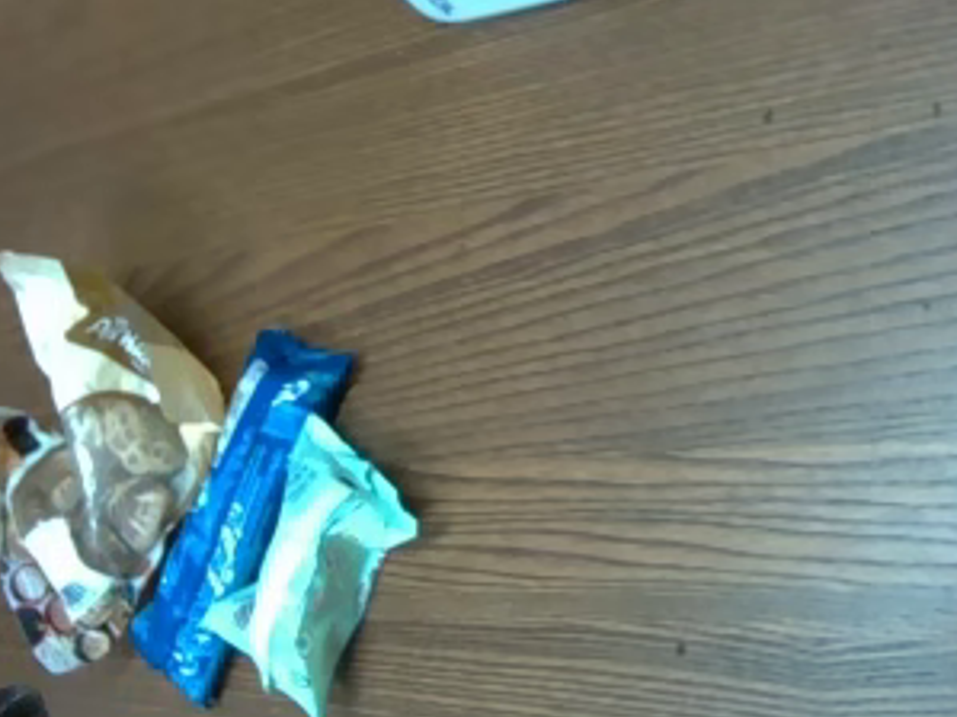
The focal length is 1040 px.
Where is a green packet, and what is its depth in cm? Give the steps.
Position in the image: (289, 619)
Edges: (263, 674), (370, 467)
Span in the image = √((370 − 263)² + (674 − 467)²) = 233 px
Real span ≈ 10.4 cm
Distance = focal length × real span / span in the image = 1040 × 10.4 / 233 = 46.4 cm
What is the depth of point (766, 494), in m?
0.409
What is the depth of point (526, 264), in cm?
47.8
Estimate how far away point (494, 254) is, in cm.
48.6
